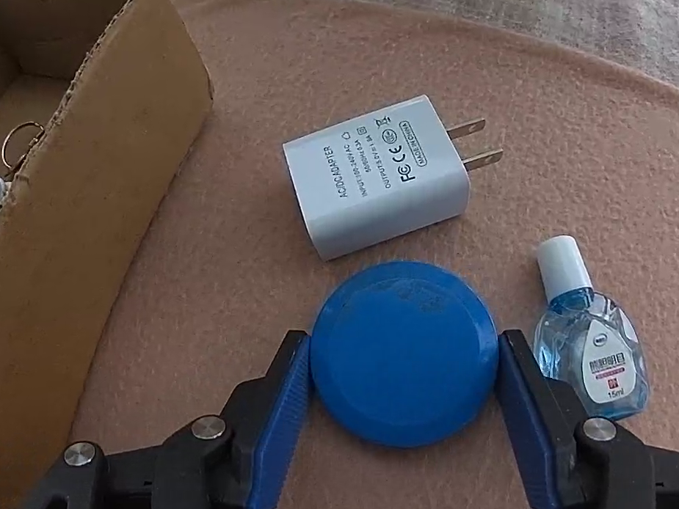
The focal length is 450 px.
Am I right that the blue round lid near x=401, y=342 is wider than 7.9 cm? no
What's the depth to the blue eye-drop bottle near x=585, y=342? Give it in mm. The depth is 107 mm.
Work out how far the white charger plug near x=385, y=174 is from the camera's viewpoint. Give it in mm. It's about 122 mm away.
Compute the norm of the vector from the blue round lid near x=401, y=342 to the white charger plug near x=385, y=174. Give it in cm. roughly 4.5 cm
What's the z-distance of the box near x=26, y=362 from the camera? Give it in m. That's 0.085 m.
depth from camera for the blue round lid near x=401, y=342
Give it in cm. It's roughly 11.1 cm from the lens.
